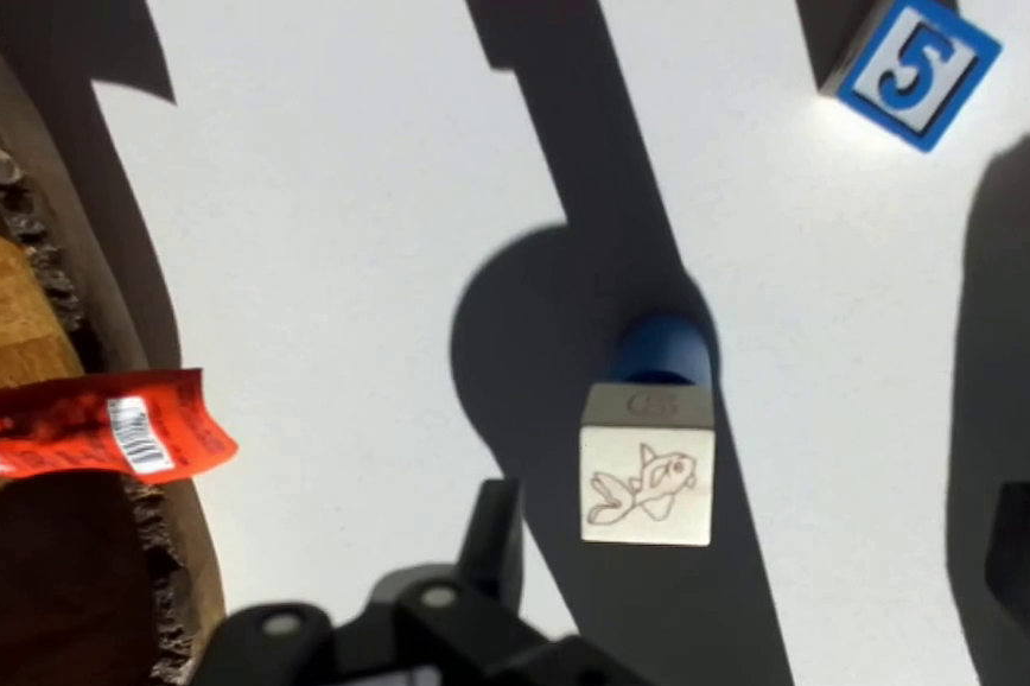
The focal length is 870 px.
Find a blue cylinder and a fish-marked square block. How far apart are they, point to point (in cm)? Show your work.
Blue cylinder: pixel (662, 350), depth ≈ 24.6 cm
Fish-marked square block: pixel (647, 484), depth ≈ 19.9 cm
Offset across the image ≈ 3.6 cm
Depth offset = 24.6 - 19.9 = 4.7 cm
Straight-line distance = √(offset across the image² + depth offset²) = √(3.6² + 4.7²) = 5.9 cm
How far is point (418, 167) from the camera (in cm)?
26.6
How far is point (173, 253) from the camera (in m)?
0.284
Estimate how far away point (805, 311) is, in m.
0.271
